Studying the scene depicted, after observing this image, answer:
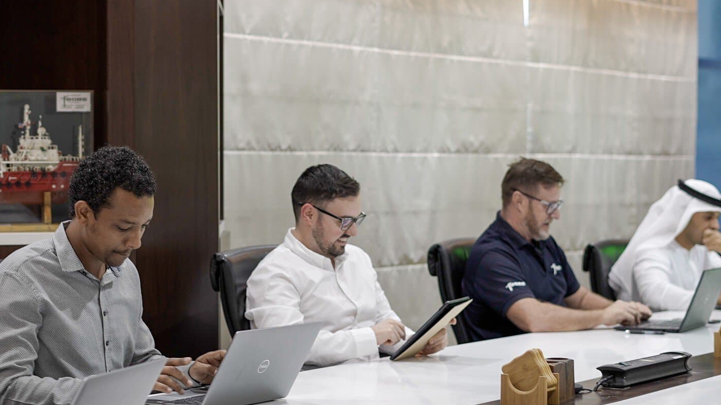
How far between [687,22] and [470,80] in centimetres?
221

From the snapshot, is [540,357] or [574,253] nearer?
[540,357]

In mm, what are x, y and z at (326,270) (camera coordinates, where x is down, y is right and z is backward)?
(223, -112, -3456)

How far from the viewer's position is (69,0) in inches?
156

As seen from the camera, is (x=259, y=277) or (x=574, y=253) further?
(x=574, y=253)

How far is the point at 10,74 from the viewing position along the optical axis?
4048 mm

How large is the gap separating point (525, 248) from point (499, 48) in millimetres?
2360

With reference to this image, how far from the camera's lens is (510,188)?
419cm

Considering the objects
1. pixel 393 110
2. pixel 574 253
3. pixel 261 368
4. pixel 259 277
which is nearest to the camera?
pixel 261 368

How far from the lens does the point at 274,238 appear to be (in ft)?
16.8

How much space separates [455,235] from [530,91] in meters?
1.07

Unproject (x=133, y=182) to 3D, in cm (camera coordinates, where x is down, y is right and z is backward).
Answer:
(-5, -56, -259)

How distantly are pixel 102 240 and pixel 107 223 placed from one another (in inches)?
1.7

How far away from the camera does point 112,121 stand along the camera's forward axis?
3.56 meters

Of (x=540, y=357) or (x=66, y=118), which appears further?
(x=66, y=118)

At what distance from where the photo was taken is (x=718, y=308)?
439 cm

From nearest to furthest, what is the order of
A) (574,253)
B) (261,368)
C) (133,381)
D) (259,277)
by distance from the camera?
(133,381), (261,368), (259,277), (574,253)

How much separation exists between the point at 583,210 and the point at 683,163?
1151mm

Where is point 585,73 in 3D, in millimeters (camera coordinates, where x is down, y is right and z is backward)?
(-824, 1432, -6774)

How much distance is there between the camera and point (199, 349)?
12.4 feet

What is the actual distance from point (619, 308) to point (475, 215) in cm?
239

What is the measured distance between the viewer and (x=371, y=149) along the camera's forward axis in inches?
219

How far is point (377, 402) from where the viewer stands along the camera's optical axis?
2471mm
